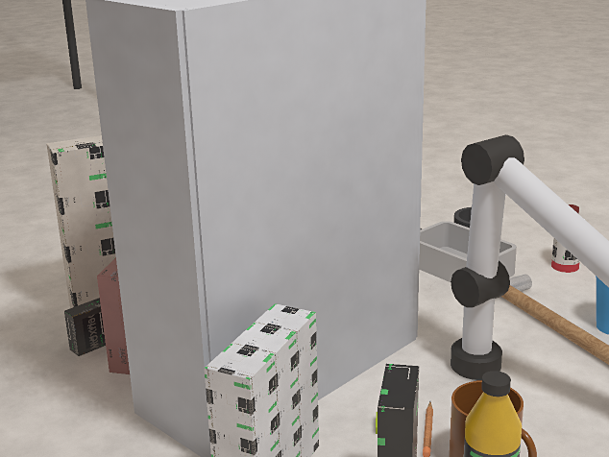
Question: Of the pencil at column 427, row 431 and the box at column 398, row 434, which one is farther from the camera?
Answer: Between the box at column 398, row 434 and the pencil at column 427, row 431, the greater distance from the camera belongs to the pencil.

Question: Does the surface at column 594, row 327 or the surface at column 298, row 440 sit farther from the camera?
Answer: From the camera's viewpoint, the farther of the surface at column 594, row 327 and the surface at column 298, row 440 is the surface at column 594, row 327.

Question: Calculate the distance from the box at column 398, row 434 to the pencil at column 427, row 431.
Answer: distance from the box at column 398, row 434 to the pencil at column 427, row 431 is roughly 0.207 metres

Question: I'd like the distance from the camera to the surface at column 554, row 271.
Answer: The distance between the lens and the surface at column 554, row 271 is 1.586 metres.

